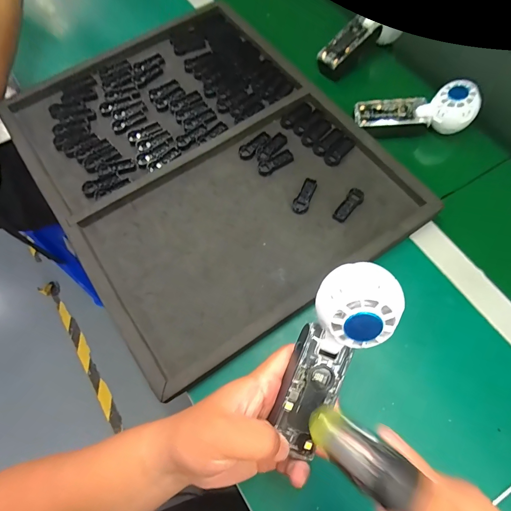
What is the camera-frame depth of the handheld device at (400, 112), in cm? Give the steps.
Edge pixels: (358, 125), (482, 97)
Real size parallel to the image plane ≈ 18.4 cm
Size in pixels = sqrt((482 - 358)^2 + (125 - 97)^2) = 127 px
Focal length ≈ 320 px
Distance from the camera = focal length * real size / size in pixels = 320 * 18.4 / 127 = 46.4 cm
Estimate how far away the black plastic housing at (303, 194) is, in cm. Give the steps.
Edge pixels: (310, 178), (297, 214)
Real size parallel to the image plane ≈ 5.3 cm
Size in pixels = sqrt((310 - 297)^2 + (214 - 178)^2) = 38 px
Distance from the camera = focal length * real size / size in pixels = 320 * 5.3 / 38 = 44.6 cm
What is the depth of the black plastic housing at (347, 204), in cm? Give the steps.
Edge pixels: (360, 189), (337, 221)
Real size parallel to the image plane ≈ 5.3 cm
Size in pixels = sqrt((360 - 337)^2 + (221 - 189)^2) = 39 px
Distance from the camera = focal length * real size / size in pixels = 320 * 5.3 / 39 = 43.5 cm
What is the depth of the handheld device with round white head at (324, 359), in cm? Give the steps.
Edge pixels: (383, 268), (277, 431)
Real size parallel to the image plane ≈ 15.5 cm
Size in pixels = sqrt((383 - 277)^2 + (431 - 268)^2) = 194 px
Distance from the camera = focal length * real size / size in pixels = 320 * 15.5 / 194 = 25.6 cm
